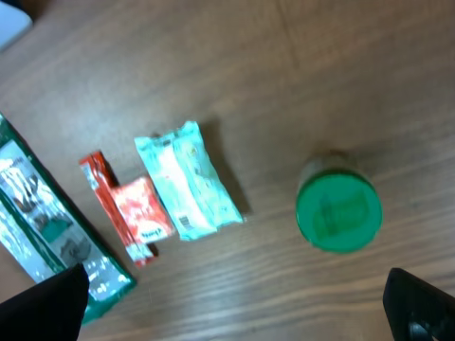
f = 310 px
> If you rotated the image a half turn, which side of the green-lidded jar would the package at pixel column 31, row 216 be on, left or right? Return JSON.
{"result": "right"}
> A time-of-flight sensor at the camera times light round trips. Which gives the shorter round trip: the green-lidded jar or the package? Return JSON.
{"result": "the green-lidded jar"}
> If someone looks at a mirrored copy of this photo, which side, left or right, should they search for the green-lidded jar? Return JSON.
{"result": "left"}
